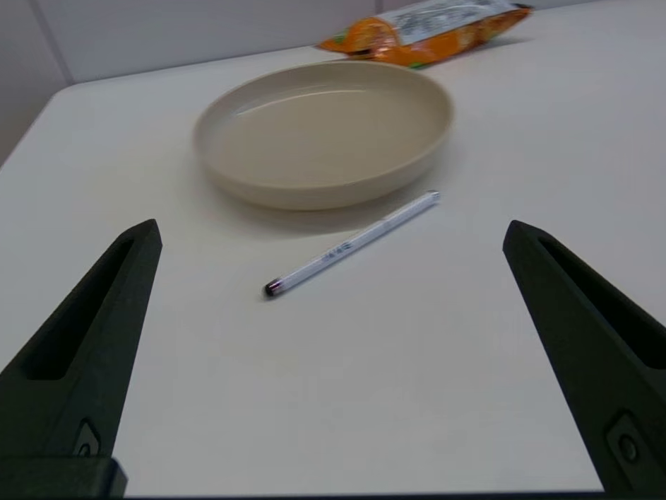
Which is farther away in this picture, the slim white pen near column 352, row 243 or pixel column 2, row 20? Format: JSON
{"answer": "pixel column 2, row 20"}
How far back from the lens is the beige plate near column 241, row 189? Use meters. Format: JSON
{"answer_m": 0.304}
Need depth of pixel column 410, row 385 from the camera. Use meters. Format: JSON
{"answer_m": 0.225}
